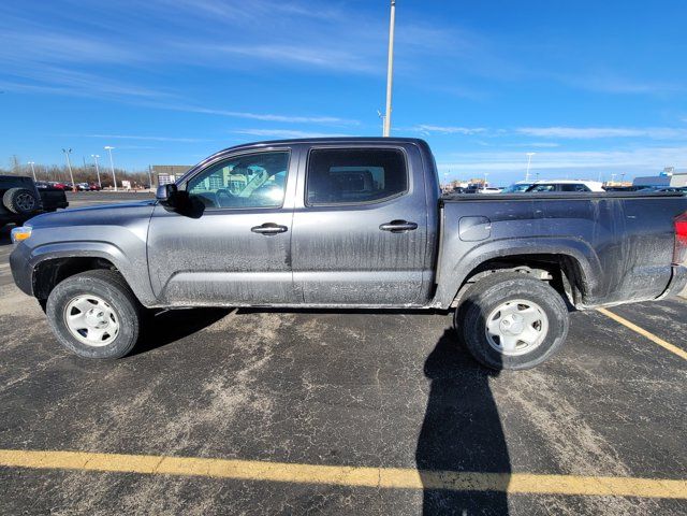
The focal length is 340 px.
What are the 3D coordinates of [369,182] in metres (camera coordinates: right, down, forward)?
(0.24, -0.68, 3.09)

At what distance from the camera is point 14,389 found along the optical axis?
2.81 metres

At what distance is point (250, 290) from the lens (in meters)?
3.11

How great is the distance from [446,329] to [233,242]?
2.52m

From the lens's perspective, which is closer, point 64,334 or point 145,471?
point 145,471

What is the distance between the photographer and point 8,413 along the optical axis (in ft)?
8.30

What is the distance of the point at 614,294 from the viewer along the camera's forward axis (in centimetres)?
293

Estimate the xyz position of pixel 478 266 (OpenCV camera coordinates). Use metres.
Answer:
(1.21, 0.07, 3.08)

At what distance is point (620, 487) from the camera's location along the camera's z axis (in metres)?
1.91

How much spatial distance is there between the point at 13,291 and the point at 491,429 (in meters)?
6.93

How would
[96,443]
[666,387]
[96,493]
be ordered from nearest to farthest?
[96,493], [96,443], [666,387]

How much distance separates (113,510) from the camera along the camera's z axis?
1.79 metres

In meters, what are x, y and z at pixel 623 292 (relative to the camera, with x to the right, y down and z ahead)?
(2.39, 0.30, 2.94)

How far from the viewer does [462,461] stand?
208 centimetres

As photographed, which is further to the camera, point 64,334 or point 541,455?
point 64,334

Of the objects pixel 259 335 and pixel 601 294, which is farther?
pixel 259 335

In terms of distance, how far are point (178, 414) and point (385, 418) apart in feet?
4.98

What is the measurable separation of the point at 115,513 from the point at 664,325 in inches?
217

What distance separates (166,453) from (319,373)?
127 cm

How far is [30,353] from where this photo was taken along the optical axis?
11.2ft

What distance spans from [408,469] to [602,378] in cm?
205

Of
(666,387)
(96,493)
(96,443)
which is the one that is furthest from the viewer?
(666,387)

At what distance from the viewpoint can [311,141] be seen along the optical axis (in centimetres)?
315
